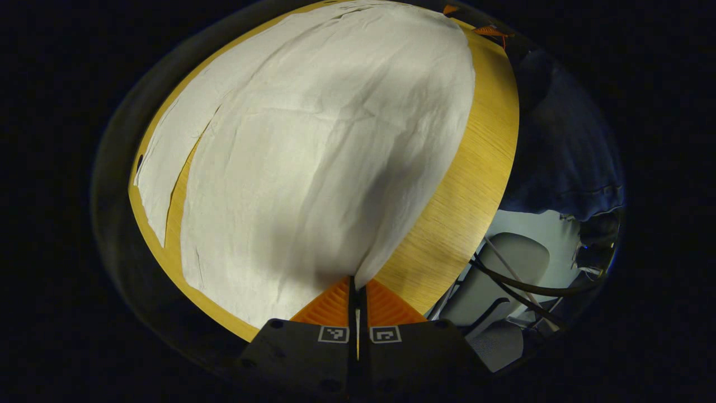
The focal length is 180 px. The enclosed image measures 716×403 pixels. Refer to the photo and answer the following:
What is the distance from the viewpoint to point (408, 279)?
0.398 ft

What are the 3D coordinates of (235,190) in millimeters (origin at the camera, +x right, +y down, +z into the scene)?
(-100, -13, 123)

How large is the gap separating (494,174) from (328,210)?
13.4cm

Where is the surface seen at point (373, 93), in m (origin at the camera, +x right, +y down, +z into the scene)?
(0.012, -0.097, 0.113)

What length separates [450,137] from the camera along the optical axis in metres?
0.110

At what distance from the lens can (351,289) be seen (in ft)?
0.361

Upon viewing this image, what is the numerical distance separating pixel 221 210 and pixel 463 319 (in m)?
0.671

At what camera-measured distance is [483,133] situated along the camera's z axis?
109 millimetres

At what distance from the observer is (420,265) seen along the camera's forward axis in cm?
12.0

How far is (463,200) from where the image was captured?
0.114m

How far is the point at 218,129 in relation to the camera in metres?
0.120

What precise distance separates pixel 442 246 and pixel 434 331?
0.246ft

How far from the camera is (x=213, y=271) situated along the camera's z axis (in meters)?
0.128

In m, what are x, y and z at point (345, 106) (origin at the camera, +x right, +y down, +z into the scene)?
(-0.009, -0.084, 0.115)

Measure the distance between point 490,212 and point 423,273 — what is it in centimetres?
7.6

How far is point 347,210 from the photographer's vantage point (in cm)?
12.0

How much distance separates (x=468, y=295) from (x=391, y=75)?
58.9 cm

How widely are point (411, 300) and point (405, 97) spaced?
0.184 meters
